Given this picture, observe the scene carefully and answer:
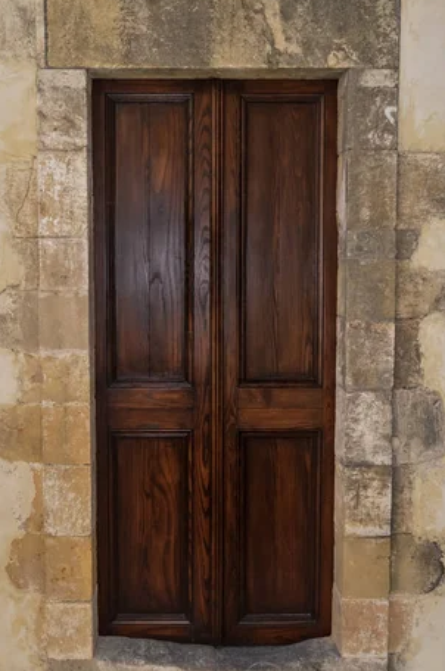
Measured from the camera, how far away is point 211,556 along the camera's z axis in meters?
3.17

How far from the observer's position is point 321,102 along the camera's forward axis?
121 inches

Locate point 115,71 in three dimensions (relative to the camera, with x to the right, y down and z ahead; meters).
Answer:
(-0.39, -0.95, 2.91)

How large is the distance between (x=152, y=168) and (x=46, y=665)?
6.35ft

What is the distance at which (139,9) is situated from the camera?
286cm

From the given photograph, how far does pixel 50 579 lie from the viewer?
302cm

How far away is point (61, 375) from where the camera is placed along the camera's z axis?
2.97 m

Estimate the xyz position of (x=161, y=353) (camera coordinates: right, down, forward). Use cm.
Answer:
(-24, 7, 312)

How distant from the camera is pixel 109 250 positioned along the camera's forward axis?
3093 mm

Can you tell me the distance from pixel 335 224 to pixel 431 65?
2.16 ft

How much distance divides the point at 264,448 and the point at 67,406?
0.78 meters

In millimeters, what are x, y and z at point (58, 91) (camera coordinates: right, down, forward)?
(-587, -871, 2882)

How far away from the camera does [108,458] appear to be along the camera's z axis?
3.13m

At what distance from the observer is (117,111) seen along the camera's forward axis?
3.05 m

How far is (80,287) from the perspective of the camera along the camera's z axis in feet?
9.66

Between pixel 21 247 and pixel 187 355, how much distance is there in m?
0.74

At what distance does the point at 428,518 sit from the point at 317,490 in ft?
1.40

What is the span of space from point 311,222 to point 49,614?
5.86 ft
